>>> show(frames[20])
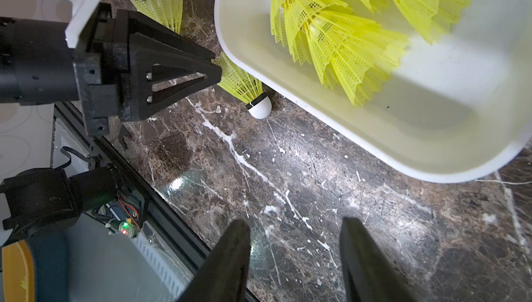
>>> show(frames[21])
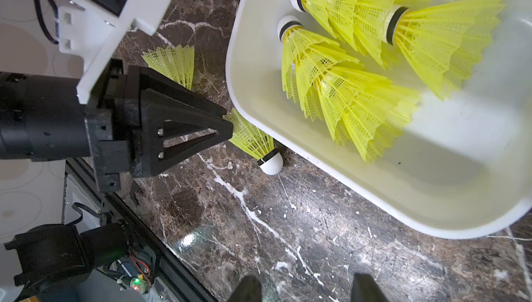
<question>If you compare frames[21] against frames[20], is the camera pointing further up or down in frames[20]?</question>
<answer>down</answer>
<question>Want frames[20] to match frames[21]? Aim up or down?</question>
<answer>up</answer>
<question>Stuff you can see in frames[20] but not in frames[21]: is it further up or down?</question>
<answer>down</answer>
